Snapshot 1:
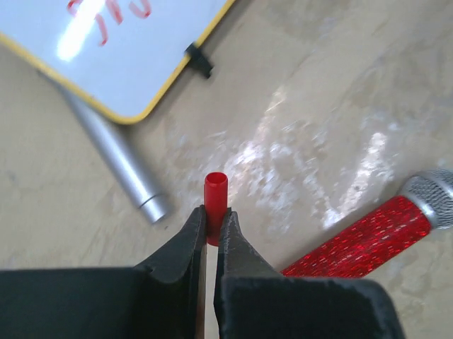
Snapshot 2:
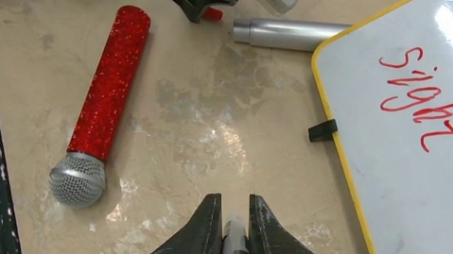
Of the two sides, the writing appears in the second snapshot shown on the right.
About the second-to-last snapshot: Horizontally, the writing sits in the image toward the left.
